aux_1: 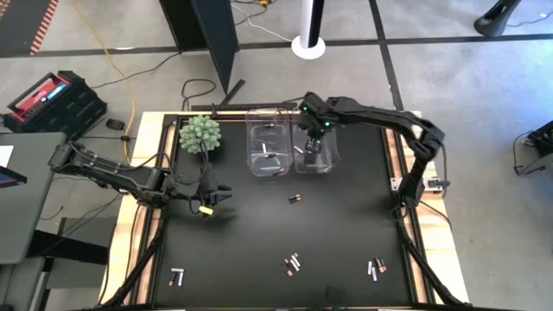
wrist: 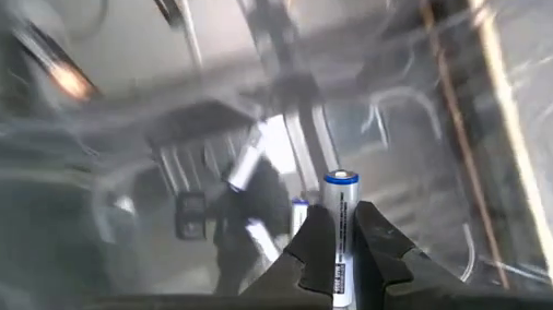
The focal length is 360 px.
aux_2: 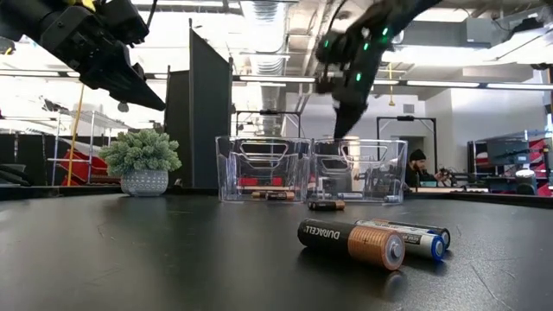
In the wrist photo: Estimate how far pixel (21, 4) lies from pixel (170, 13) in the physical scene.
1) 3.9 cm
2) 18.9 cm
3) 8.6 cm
3) 8.6 cm

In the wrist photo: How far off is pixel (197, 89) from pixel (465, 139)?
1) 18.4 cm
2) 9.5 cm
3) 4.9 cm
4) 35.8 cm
1) 18.4 cm

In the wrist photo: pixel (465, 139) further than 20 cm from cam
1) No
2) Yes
2) Yes

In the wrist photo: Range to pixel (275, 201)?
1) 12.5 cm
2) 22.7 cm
2) 22.7 cm

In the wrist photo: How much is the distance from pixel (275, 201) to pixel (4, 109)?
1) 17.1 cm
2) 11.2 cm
1) 17.1 cm

